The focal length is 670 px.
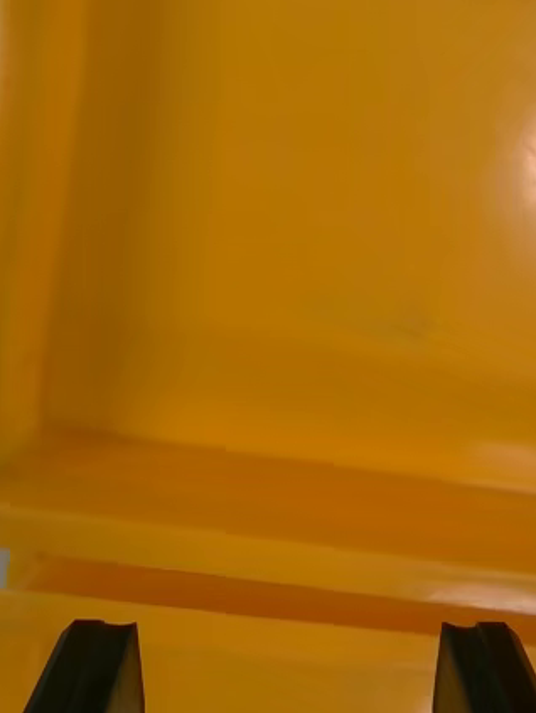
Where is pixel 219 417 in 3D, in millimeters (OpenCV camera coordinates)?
(-20, 25, 278)

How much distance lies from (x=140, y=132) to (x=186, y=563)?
0.523 ft

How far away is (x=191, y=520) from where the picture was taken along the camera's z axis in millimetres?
226

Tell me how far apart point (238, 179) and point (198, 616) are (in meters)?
0.159

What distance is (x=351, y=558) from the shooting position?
22.2cm

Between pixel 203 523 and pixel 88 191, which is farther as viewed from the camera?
pixel 88 191

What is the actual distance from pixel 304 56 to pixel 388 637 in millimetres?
214

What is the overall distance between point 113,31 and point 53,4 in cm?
2.8

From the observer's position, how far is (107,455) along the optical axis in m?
0.263

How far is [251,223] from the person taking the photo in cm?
26.2

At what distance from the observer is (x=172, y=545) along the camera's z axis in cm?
21.9

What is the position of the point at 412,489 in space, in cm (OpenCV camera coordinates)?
(5.9, 5.5, 27.5)

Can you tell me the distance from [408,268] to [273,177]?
0.065 metres

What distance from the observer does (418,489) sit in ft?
0.905

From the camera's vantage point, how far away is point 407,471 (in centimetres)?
28.3

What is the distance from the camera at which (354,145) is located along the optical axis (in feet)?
0.840

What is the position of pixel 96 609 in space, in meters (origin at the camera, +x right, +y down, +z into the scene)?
(-0.056, 0.082, 0.224)

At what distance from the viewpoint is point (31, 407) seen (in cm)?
26.9

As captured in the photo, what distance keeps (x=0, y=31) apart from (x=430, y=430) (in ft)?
0.699

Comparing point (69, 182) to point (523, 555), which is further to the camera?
point (69, 182)
